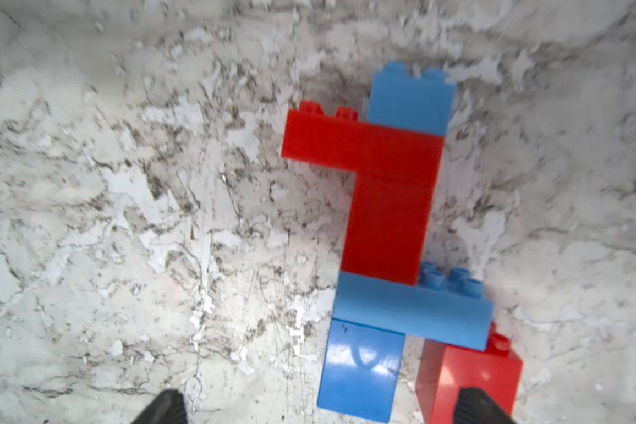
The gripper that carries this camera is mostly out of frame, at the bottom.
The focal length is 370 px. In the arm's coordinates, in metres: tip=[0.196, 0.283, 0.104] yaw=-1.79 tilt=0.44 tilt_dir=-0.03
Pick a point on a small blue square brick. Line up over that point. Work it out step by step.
Small blue square brick: pixel (365, 350)
Spot straight below the gripper: (323, 343)
Gap right in the picture ≈ 0.016 m
Gap up in the picture ≈ -0.002 m
Picture right, in the arm's axes = (cos(yaw), sin(yaw)) = (cos(-1.79), sin(-1.79)) = (-0.217, -0.976)
Picture up, in the arm's axes = (-sin(yaw), cos(yaw)) = (0.976, -0.217)
Move = gap right × picture right + gap up × picture up = 0.016 × (-0.217, -0.976) + (-0.002) × (0.976, -0.217) = (-0.005, -0.015) m
Goal = tip + move = (0.196, 0.283) + (-0.005, -0.015) = (0.191, 0.268) m
Distance to move = √((-0.005)² + (-0.015)²) = 0.016 m
Lined up before the move (within 0.02 m)? 0.016 < 0.02, so yes
